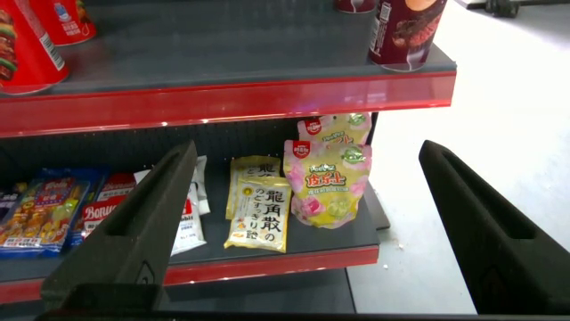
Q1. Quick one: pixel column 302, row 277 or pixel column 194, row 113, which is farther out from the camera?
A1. pixel column 302, row 277

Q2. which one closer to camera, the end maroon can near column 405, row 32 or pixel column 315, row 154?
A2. the end maroon can near column 405, row 32

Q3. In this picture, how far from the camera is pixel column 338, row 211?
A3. ~663 mm

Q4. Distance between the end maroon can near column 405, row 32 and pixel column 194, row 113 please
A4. ~235 mm

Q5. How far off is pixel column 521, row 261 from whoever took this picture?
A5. ~71 mm

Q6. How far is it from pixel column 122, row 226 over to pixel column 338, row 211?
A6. ~613 mm

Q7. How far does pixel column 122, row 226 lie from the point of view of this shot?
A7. ~82 mm

